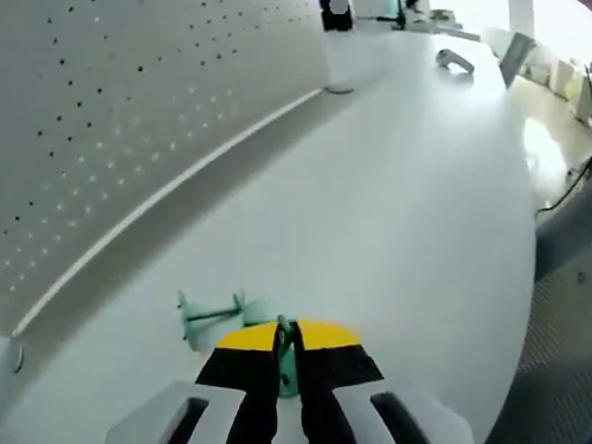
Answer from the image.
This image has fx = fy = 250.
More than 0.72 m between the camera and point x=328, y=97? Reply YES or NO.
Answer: NO
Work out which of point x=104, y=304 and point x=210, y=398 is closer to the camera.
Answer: The nearer one is point x=210, y=398.
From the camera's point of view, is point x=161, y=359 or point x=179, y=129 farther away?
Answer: point x=179, y=129
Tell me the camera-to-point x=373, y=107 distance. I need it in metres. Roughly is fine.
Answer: Point x=373, y=107 sits about 0.36 m away.
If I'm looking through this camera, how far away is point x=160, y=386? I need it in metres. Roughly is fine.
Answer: I'd estimate 0.13 m.
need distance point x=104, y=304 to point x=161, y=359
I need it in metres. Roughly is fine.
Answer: They're about 0.09 m apart.
